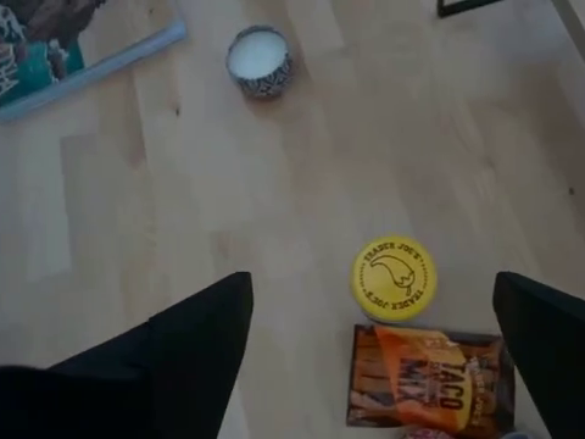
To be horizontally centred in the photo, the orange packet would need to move left.
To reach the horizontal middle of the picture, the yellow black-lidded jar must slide left.
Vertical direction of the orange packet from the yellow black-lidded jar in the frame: down
